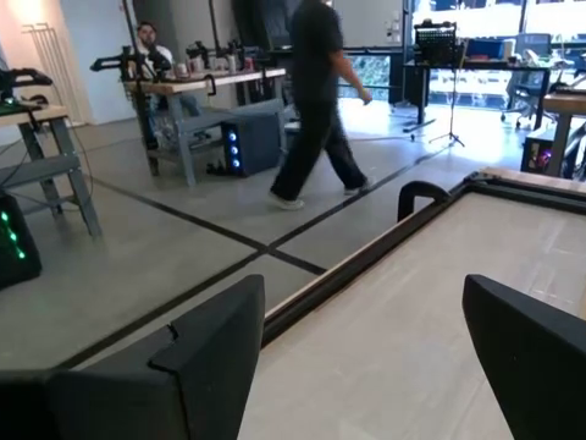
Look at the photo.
[request] Which one is farther, camera-wise: point (490, 23) or point (364, 61)?
[reply] point (364, 61)
[request] If I'm looking through this camera, how far away is point (376, 80)?
[reply] 4.38 m
[request] Am I right that point (248, 164) is closer to the camera than point (401, 80), or not? (yes/no)
[reply] yes
[request] What's the distance to point (491, 21) from the camera position?
[reply] 3.41 m
[request] How far into the scene is point (407, 418), counting from the camera?
[reply] 0.35 m
[request] how far away is point (407, 418) from point (490, 23)
[reply] 4.01 m
